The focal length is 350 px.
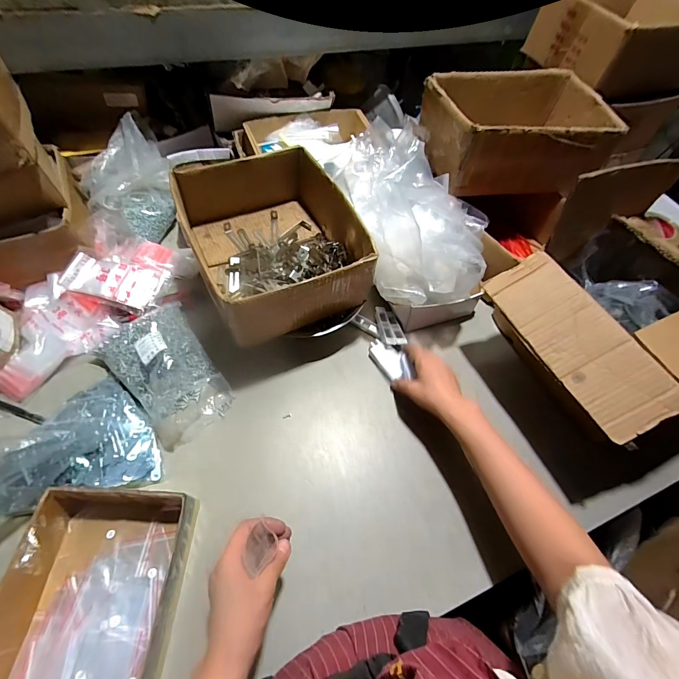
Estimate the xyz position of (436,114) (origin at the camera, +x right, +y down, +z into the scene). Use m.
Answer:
(0.190, -0.442, 0.688)

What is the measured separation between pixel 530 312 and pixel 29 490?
76.2cm

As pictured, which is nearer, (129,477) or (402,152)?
(129,477)

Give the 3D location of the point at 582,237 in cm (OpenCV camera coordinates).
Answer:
(40.4, -16.9, 58.1)

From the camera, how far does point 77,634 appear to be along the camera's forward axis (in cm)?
41.0

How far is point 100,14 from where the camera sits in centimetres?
58.9

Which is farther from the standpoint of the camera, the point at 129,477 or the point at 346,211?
the point at 346,211

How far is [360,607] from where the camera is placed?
1.498 ft

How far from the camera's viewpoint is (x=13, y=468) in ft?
1.556

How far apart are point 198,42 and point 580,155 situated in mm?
824

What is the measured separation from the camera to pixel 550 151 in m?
0.653

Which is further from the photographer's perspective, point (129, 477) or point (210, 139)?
point (210, 139)

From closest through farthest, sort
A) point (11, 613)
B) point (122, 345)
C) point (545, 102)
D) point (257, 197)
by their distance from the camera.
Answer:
point (11, 613) < point (122, 345) < point (257, 197) < point (545, 102)

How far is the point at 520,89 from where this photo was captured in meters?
0.755

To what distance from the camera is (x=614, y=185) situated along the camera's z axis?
1.682 ft

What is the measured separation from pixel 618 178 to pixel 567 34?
46.6cm

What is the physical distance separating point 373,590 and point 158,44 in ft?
3.368

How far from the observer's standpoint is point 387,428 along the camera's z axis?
59.3 centimetres

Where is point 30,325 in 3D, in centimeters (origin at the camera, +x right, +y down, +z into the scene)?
(-54.0, -2.4, 61.1)

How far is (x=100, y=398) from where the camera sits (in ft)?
1.806

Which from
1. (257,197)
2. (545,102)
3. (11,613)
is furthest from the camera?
(545,102)

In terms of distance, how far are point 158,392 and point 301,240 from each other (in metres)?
0.381

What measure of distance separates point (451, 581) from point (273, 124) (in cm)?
95.9
